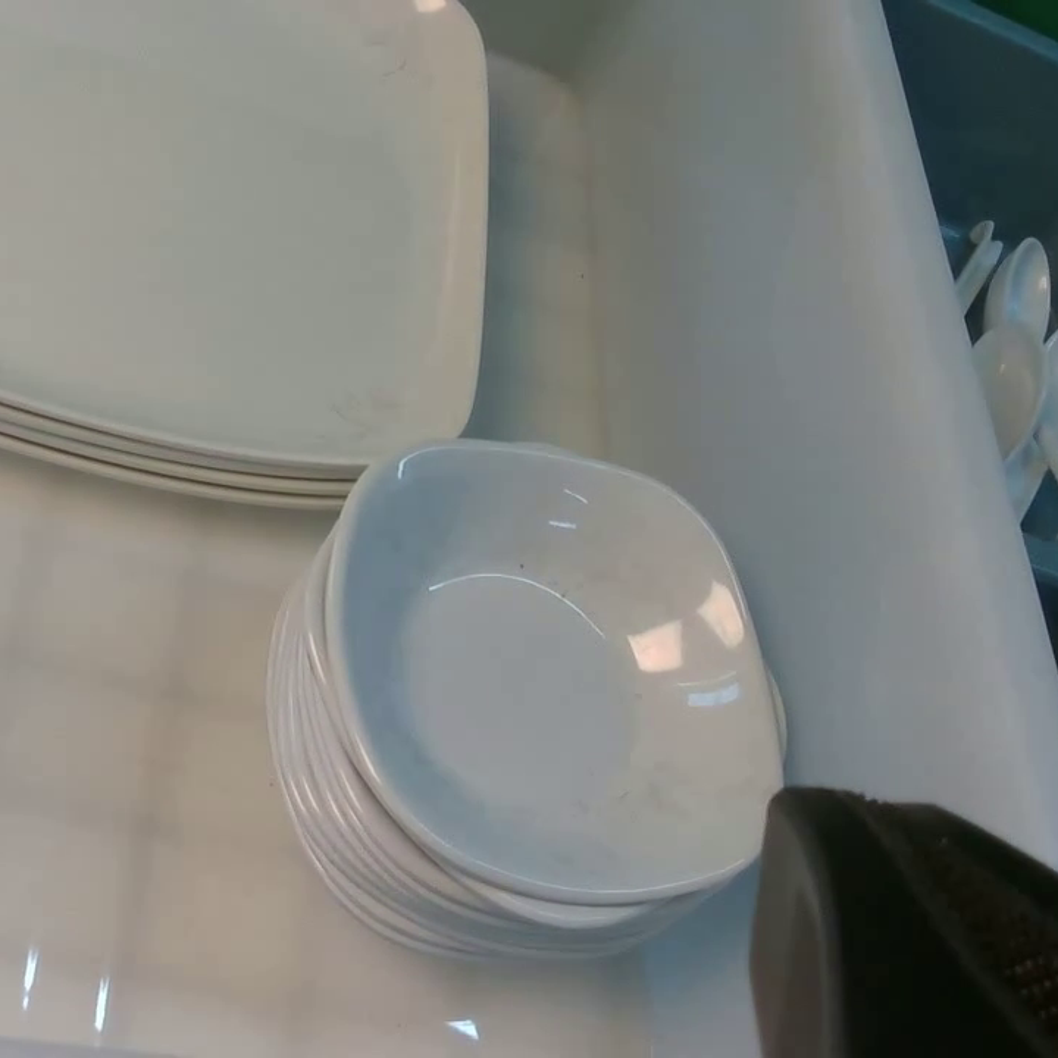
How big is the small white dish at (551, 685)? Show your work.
Real span ≈ 12.4 cm
Edges: (524, 448), (576, 903)
Apparent span = √((576 − 524)² + (903 − 448)²) = 458 px
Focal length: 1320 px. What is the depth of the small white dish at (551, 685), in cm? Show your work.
Distance = focal length × real span / apparent span = 1320 × 12.4 / 458 = 35.7 cm
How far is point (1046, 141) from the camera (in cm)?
61.4
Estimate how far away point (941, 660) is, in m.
0.325
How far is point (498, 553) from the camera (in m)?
0.369
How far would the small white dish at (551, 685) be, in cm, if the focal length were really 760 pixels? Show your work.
Distance = focal length × real span / apparent span = 760 × 12.4 / 458 = 20.6 cm
